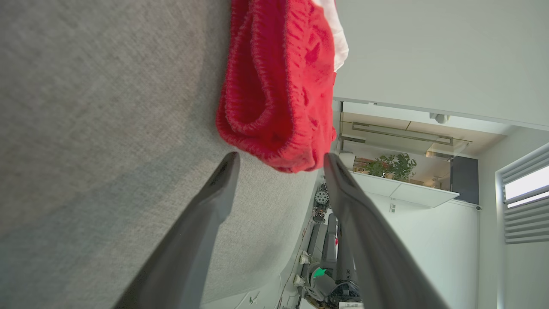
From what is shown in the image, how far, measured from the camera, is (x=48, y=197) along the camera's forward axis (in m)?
0.066

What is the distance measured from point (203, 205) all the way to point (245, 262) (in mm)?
210

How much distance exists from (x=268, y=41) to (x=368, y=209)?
0.264 feet

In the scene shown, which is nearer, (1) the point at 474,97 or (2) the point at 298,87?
(2) the point at 298,87

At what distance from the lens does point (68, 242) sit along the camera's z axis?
0.253ft

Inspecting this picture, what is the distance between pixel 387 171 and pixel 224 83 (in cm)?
423.1

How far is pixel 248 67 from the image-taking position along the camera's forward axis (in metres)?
0.104

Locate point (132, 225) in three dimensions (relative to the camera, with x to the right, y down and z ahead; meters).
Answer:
(-0.067, 0.036, 0.097)

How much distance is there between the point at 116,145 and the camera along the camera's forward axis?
0.256 feet

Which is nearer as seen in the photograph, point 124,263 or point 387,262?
point 387,262

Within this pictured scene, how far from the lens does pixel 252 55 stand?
0.094 metres

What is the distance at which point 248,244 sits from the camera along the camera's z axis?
234mm

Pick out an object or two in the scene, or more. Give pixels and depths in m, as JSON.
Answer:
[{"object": "gathered waistband", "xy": [278, 85], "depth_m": 0.097}]

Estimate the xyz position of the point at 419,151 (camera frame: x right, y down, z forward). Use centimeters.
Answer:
(240.8, 4.4, 345.8)

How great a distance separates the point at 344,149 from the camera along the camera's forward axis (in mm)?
4091

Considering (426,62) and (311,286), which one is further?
(426,62)

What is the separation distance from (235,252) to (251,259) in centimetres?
6.1

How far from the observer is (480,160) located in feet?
10.229
